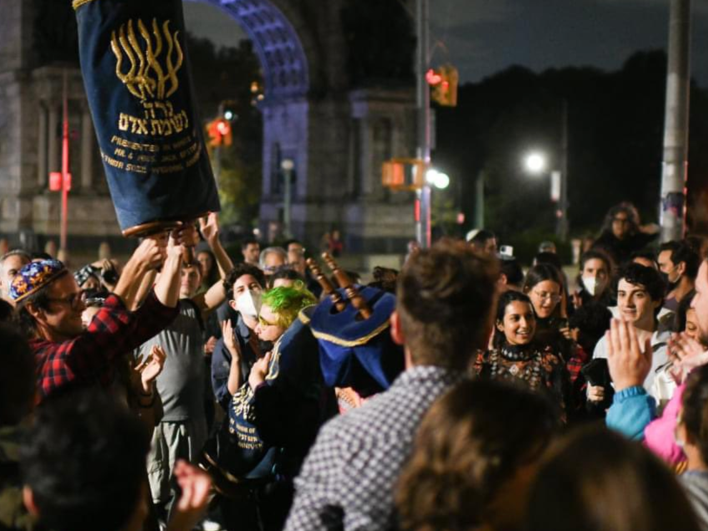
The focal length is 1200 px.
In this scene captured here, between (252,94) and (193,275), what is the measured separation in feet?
210

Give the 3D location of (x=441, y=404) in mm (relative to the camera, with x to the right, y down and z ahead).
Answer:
(199, 318, 2731)

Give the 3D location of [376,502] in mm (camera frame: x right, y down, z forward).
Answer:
(58, 602, 3024)

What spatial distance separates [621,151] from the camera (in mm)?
79103

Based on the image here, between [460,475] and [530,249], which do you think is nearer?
[460,475]

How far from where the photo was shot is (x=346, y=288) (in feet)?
14.8

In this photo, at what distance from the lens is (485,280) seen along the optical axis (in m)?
3.32

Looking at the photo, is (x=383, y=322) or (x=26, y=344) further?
(x=383, y=322)

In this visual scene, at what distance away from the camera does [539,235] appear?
47680 mm

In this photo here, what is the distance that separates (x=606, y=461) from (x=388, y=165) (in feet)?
94.9

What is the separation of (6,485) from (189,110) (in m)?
2.42

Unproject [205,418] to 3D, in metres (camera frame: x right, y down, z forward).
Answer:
(-1.00, 1.03, 8.00)

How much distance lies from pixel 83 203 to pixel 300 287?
126 feet

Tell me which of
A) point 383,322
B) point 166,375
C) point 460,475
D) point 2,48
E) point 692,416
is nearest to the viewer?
point 460,475

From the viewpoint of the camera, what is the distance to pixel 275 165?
51.0 metres

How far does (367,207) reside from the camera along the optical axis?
48.1m

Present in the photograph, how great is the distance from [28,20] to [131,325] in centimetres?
3950

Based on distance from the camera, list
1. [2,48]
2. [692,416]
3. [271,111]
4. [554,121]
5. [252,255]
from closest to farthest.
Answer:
[692,416] → [252,255] → [2,48] → [271,111] → [554,121]

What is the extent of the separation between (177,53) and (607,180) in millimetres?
75062

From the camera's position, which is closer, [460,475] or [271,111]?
[460,475]

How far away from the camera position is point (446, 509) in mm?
2645

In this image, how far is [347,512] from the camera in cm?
305

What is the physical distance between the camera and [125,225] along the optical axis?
516 centimetres
